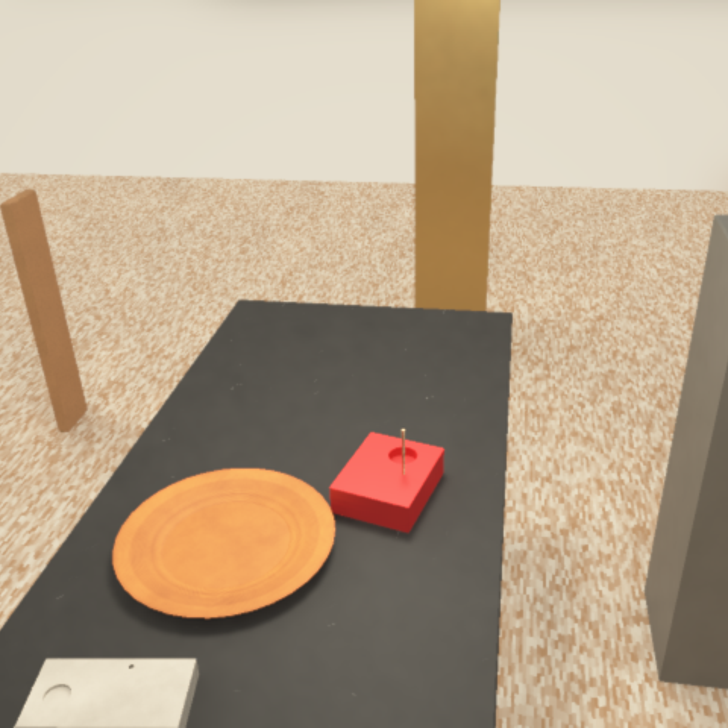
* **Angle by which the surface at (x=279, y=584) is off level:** 12 deg
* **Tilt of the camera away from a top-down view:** 60 deg
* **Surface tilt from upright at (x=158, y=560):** 74 deg
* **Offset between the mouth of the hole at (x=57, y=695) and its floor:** 0.4cm
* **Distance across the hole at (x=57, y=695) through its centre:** 2.6cm
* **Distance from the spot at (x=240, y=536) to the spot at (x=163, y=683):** 22.6cm
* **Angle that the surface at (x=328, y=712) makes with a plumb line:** 90 deg
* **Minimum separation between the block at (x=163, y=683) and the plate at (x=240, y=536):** 5.6cm
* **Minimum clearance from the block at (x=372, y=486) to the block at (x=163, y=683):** 26.6cm
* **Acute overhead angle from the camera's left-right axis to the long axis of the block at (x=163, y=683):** 2 deg
